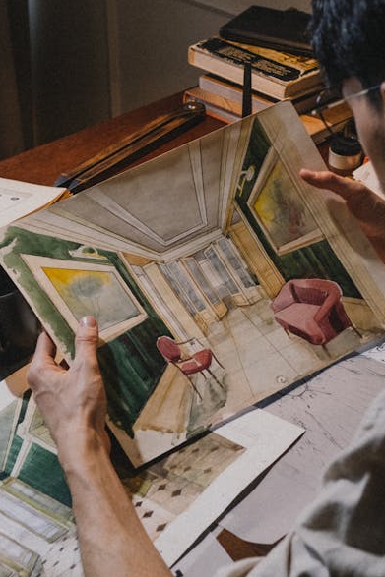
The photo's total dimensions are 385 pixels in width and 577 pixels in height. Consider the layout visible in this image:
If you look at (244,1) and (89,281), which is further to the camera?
(244,1)

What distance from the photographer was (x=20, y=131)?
2193 mm

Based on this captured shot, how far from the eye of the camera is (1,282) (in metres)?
0.91

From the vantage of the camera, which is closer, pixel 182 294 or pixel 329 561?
pixel 329 561

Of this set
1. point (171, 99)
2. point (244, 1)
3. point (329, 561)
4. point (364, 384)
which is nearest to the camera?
point (329, 561)

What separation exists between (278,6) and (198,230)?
3.04ft

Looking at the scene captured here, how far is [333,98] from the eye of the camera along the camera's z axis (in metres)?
1.31

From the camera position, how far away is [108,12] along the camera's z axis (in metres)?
2.11

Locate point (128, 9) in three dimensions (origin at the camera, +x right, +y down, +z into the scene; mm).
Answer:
(-164, -717, 2067)

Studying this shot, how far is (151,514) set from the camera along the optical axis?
0.72 meters

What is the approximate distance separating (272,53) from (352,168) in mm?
279

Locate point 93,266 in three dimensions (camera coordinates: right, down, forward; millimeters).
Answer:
(-104, -23, 864)

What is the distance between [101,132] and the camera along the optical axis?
4.41 ft

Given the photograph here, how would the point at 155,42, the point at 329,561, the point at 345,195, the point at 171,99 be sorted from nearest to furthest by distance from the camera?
the point at 329,561 < the point at 345,195 < the point at 171,99 < the point at 155,42

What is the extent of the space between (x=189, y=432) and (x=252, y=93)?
2.28 feet

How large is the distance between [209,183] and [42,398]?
31 centimetres

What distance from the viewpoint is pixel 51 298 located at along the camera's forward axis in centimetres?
83

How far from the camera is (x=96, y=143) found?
1312 millimetres

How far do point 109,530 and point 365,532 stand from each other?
9.5 inches

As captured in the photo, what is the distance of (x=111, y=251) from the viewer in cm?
88

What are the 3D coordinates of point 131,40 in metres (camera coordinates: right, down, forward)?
(-0.16, -0.65, 2.12)

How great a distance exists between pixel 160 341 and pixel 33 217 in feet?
0.62

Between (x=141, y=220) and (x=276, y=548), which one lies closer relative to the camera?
(x=276, y=548)
